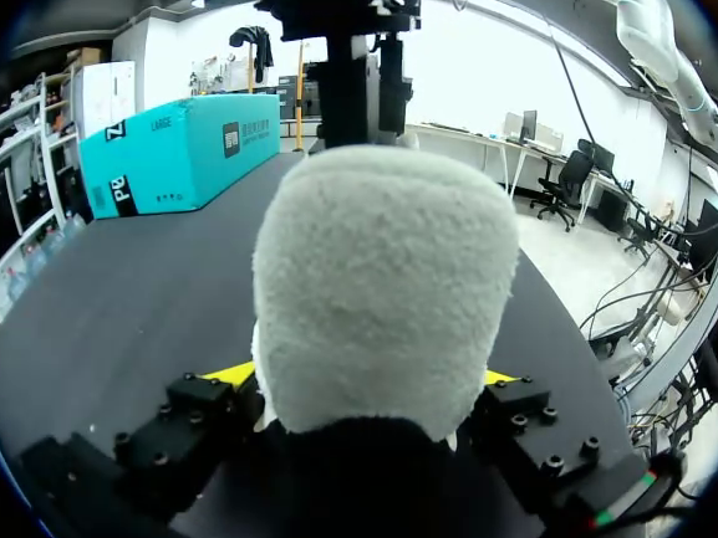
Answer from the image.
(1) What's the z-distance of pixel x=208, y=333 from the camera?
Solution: 14.6 cm
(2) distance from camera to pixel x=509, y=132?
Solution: 256.4 cm
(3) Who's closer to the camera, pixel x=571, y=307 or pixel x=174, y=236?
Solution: pixel x=174, y=236
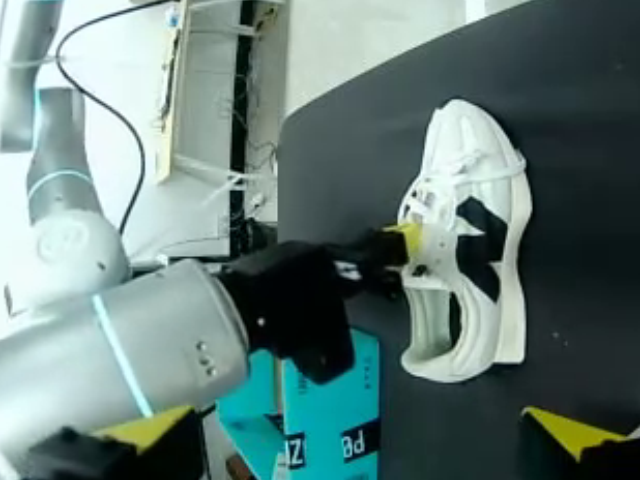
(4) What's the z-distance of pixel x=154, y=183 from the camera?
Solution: 312.8 cm
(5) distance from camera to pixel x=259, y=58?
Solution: 327.2 cm
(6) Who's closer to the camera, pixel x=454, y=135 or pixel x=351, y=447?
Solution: pixel x=454, y=135
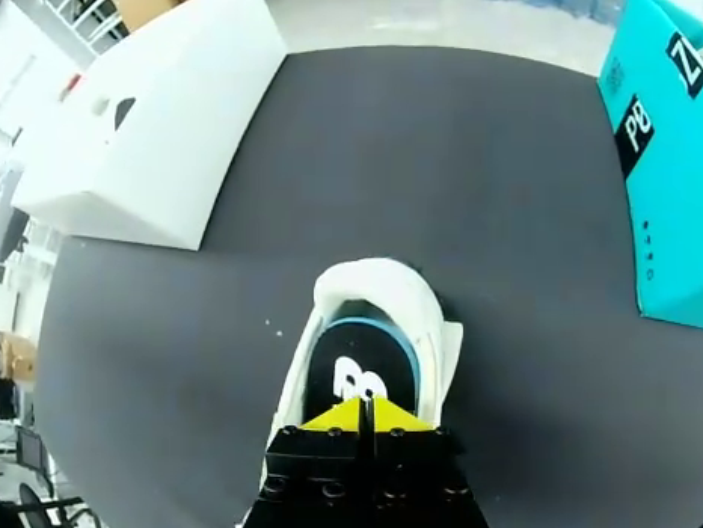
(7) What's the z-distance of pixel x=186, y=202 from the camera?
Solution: 26.9 cm
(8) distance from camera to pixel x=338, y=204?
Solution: 27.2 cm
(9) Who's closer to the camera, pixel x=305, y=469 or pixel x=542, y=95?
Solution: pixel x=305, y=469
